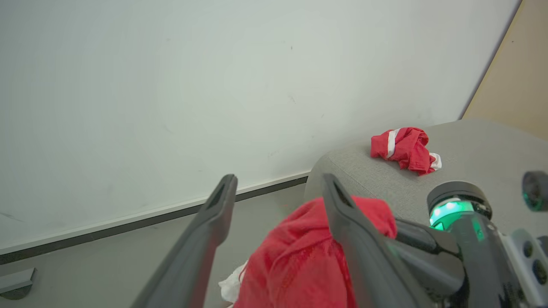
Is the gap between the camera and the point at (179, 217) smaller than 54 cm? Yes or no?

no

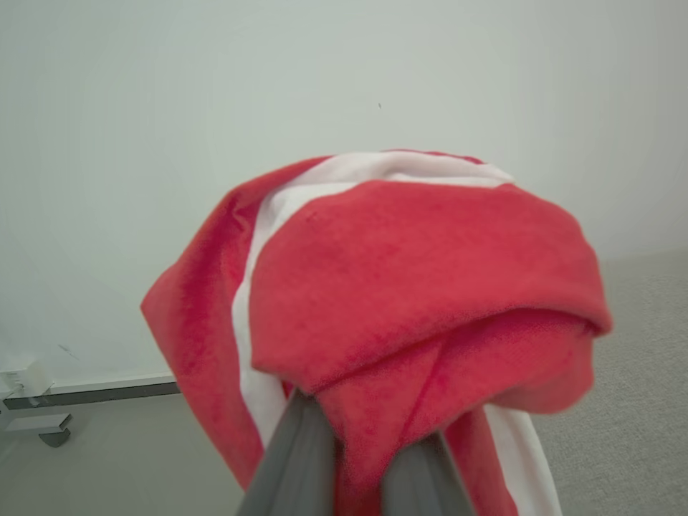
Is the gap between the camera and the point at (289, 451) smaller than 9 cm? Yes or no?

yes

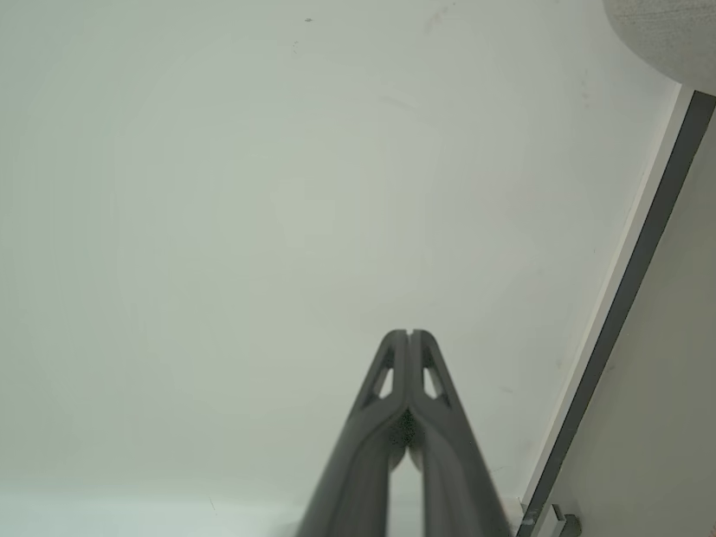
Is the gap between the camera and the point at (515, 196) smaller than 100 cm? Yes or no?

yes

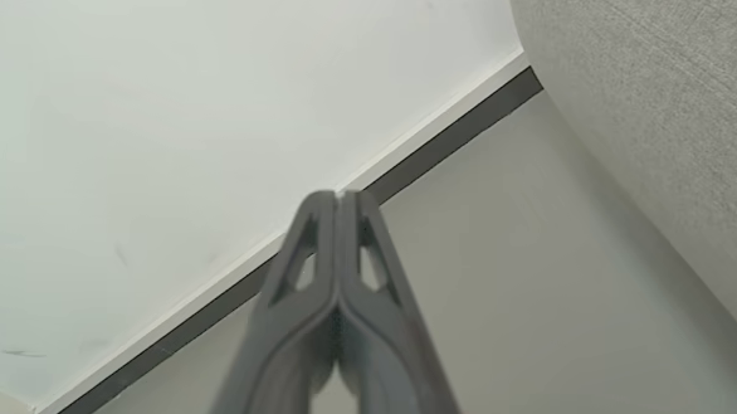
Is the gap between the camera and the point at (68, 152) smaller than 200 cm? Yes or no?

yes

